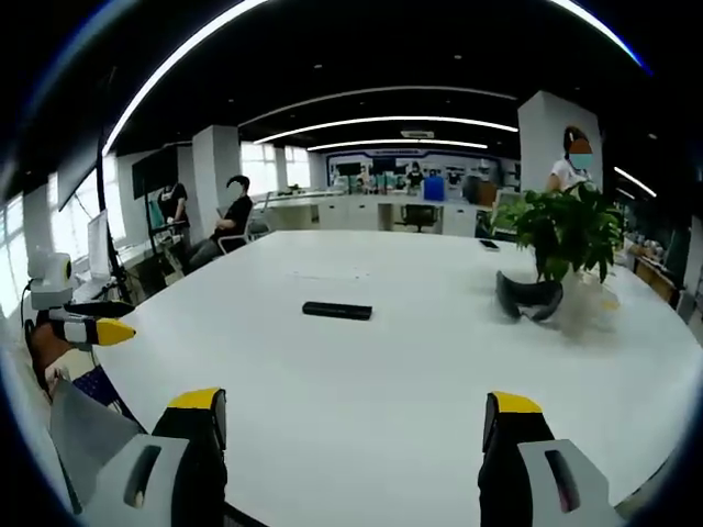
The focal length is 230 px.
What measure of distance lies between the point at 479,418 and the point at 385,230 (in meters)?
2.81

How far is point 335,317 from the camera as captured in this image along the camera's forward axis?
18.79 inches

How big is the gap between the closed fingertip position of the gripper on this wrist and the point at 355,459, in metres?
0.17

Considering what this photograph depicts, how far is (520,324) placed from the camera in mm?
398

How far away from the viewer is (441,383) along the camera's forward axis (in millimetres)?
300

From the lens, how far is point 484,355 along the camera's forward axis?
33.9 centimetres

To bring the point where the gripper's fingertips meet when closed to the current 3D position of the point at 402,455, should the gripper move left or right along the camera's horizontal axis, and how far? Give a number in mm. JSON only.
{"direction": "right", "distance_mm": 46}

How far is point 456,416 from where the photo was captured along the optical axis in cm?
24.5

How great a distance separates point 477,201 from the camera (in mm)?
2409

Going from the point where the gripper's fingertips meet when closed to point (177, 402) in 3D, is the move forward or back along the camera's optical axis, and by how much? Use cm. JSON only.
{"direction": "back", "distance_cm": 5.6}

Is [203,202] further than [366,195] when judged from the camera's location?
Yes

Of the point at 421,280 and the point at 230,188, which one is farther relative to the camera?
the point at 230,188

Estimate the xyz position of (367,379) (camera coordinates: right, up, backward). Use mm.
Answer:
(22, -146, -323)

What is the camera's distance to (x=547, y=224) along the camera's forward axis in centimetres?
35.8

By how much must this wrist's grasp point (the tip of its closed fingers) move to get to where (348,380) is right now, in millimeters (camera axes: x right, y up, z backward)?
(-17, -92, -196)

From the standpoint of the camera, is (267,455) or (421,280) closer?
(267,455)

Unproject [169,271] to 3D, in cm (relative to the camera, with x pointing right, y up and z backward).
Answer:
(-173.6, 9.4, -169.0)

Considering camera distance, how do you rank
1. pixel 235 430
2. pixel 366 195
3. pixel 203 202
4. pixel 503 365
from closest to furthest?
pixel 235 430, pixel 503 365, pixel 366 195, pixel 203 202

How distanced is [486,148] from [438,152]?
1123 millimetres

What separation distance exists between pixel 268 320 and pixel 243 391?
201 mm

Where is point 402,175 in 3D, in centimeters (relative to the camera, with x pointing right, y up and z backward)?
(106.2, 227.6, -449.0)

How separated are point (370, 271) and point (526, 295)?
0.44m

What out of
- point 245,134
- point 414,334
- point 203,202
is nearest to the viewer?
point 414,334

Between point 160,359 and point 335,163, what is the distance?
5516mm

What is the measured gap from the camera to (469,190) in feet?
8.33

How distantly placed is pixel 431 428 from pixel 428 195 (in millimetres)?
2849

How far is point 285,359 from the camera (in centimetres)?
36.7
